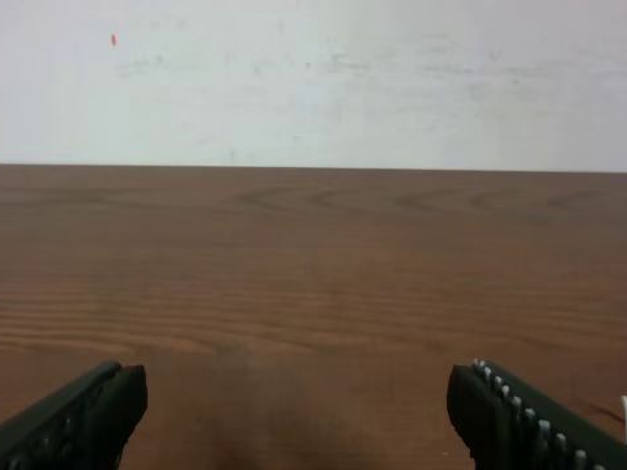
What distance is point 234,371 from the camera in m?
0.300

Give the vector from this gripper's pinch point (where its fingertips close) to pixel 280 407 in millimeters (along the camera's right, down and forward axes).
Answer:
(-18, 80, 182)

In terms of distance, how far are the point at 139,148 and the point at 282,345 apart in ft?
1.296

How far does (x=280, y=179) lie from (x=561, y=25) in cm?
40.7

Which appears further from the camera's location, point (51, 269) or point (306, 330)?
point (51, 269)

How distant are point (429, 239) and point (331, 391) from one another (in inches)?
9.10

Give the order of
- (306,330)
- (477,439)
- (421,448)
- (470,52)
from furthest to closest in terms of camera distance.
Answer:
(470,52) > (306,330) > (421,448) > (477,439)

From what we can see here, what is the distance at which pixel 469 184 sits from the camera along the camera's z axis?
590 mm

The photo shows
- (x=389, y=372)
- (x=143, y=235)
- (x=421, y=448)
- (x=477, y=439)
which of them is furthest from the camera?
(x=143, y=235)

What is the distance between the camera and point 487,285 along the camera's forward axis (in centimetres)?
40.0

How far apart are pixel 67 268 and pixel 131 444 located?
209mm

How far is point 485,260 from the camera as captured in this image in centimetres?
43.6

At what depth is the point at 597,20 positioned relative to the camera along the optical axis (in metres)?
0.544

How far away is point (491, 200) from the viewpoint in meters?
0.554

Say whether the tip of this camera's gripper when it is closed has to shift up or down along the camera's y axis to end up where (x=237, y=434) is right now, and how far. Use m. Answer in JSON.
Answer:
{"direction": "down", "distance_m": 0.089}

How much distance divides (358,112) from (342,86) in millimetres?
42

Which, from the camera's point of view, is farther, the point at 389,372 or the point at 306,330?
the point at 306,330

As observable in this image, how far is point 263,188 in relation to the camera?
0.548 m

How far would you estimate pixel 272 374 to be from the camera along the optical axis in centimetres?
30.0

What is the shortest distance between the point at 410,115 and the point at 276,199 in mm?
224

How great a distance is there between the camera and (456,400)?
103 mm

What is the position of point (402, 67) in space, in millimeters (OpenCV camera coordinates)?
(116, -218, 554)

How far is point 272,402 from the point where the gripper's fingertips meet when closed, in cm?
20.2

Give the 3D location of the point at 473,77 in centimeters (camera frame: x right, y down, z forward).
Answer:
(21.2, -20.9, 56.8)

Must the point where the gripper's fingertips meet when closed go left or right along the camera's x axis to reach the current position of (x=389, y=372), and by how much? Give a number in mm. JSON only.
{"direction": "right", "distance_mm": 59}

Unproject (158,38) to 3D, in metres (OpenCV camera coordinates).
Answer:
(-0.192, -0.243, 0.516)

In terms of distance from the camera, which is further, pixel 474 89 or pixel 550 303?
pixel 474 89
